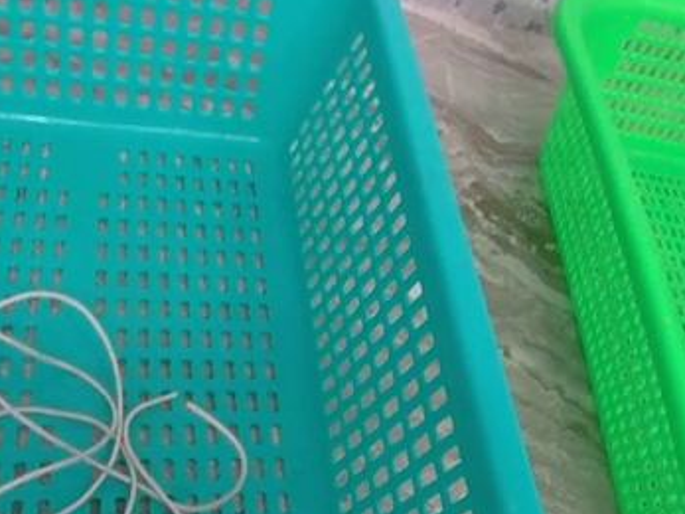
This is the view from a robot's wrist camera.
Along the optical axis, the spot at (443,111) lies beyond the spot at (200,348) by 15 centimetres.
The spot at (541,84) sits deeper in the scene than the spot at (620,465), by 20 centimetres.
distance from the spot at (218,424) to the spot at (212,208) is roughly 12 centimetres
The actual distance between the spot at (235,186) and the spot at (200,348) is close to 10 centimetres.
